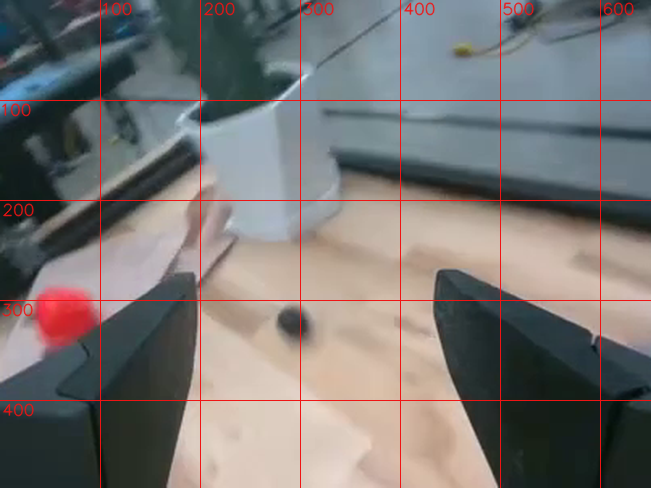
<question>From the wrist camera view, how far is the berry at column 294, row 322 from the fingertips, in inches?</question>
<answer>About 12.2 inches from the berry at column 294, row 322.</answer>
